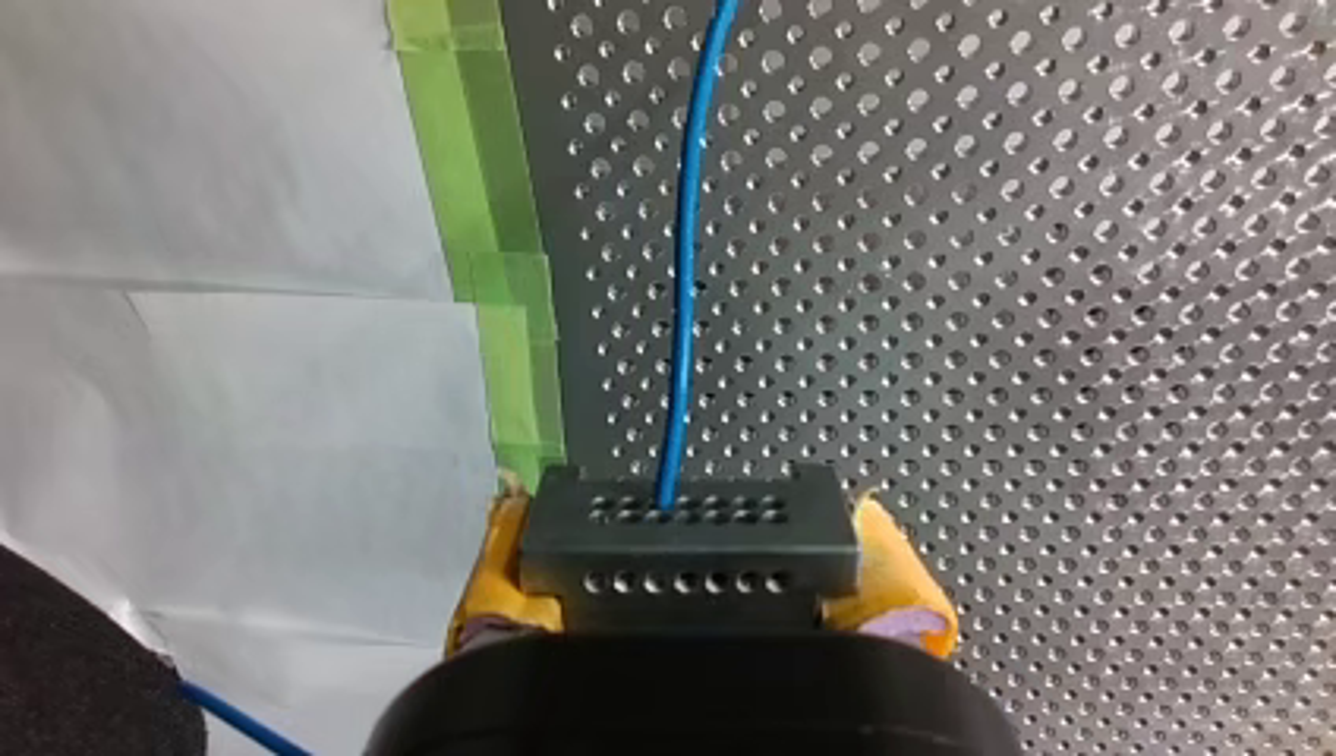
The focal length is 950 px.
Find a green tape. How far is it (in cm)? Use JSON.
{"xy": [442, 33], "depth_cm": 41.4}
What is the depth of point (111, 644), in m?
0.654
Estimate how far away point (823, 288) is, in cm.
44.8
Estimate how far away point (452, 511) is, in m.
0.543
